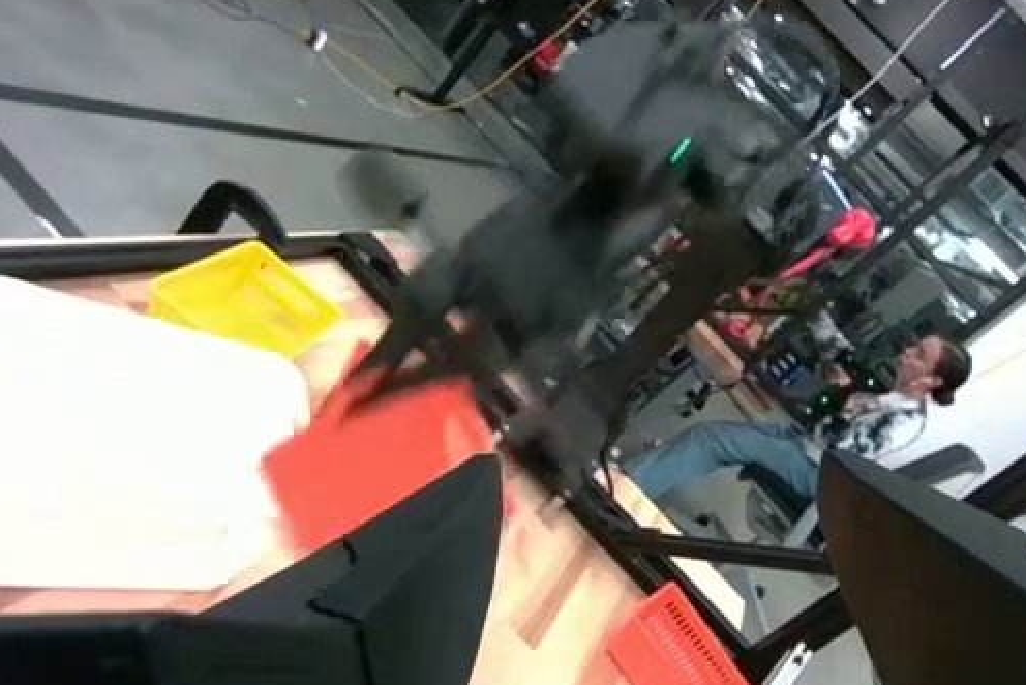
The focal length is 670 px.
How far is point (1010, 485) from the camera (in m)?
0.700
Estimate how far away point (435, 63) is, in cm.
476.5
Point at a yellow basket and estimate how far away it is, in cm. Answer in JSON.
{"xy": [234, 296], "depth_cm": 64.0}
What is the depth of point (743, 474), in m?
2.892
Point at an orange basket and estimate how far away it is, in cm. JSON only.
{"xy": [685, 679], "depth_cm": 72.0}
